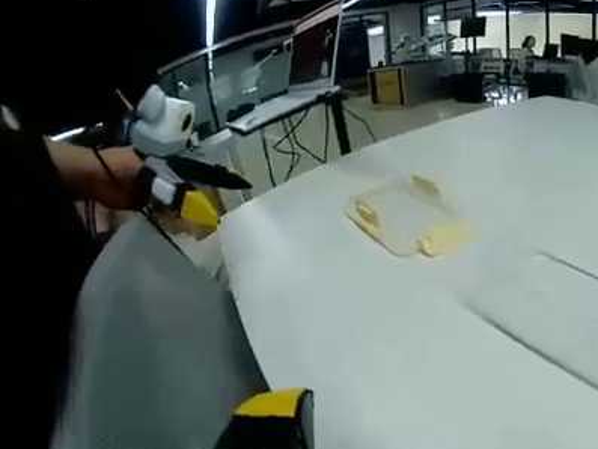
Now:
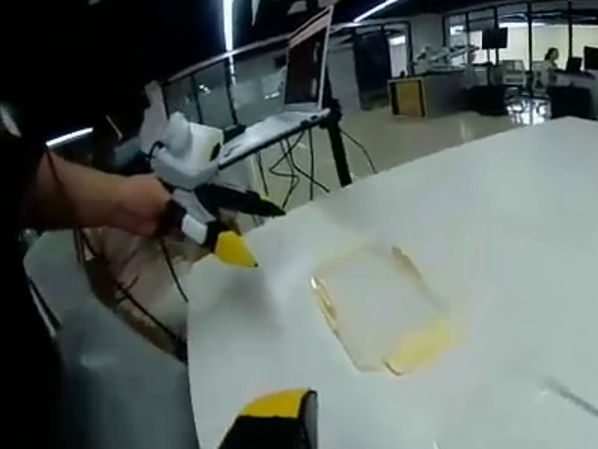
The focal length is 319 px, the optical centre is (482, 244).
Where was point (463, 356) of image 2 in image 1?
[477, 242]
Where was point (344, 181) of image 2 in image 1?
[345, 152]
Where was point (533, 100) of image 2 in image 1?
[511, 86]
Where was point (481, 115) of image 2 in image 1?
[459, 102]
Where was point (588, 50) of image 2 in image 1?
[564, 37]
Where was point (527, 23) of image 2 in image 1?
[505, 11]
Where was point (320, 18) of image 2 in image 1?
[332, 6]
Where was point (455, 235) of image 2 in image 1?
[459, 175]
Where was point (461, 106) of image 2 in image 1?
[439, 93]
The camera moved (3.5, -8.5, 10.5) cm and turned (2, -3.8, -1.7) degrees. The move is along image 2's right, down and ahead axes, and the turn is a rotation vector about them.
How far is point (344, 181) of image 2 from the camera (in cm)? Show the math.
Same point in image 1: (345, 152)
Lens distortion: too large to triangulate
Estimated depth ≈ 85.0 cm
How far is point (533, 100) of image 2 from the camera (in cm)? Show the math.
Same point in image 1: (511, 86)
Lens distortion: too large to triangulate
Estimated depth ≈ 477.9 cm
